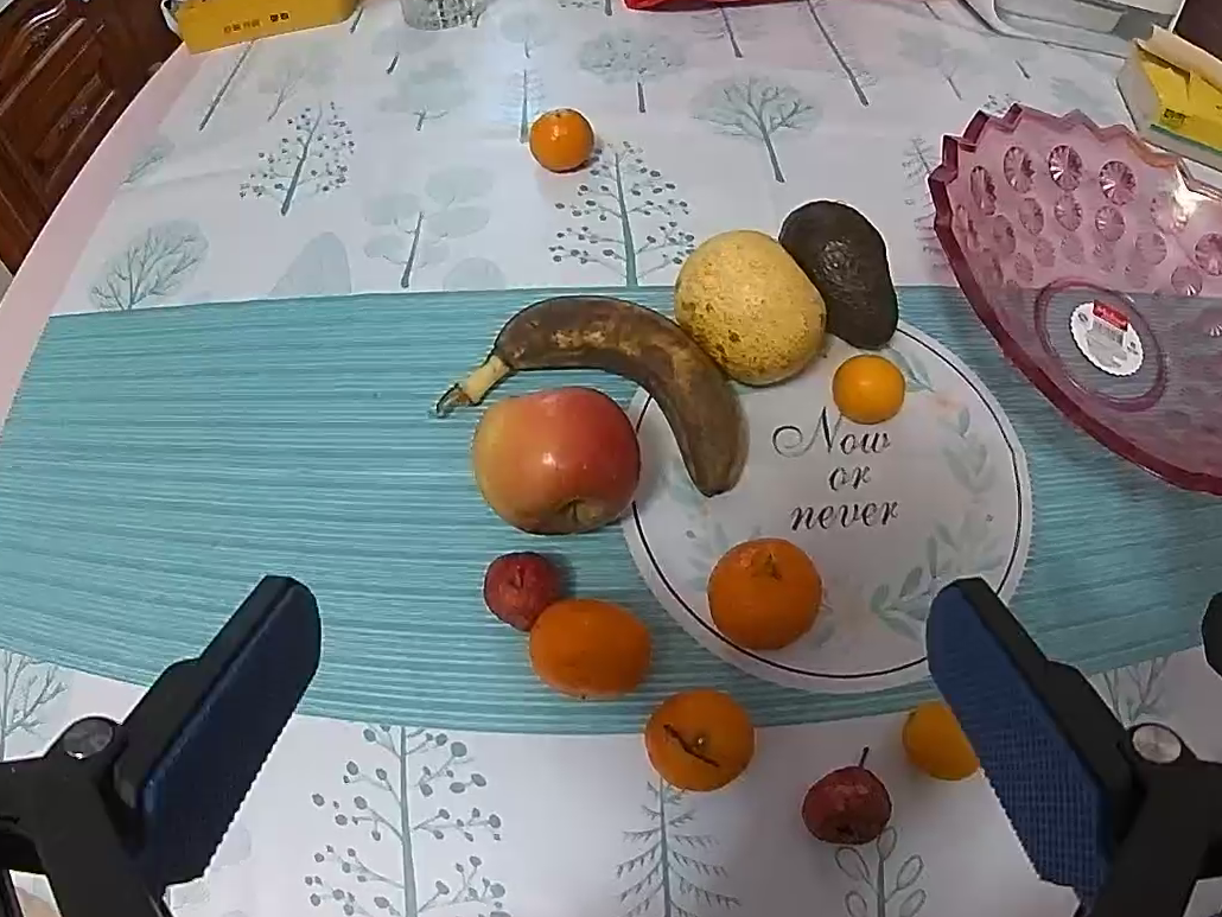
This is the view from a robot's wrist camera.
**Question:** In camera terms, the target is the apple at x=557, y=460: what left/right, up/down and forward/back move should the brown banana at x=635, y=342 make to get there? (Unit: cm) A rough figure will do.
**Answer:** 3 centimeters to the left, 5 centimeters down, 6 centimeters back.

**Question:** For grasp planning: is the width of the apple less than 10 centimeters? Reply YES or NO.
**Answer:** YES.

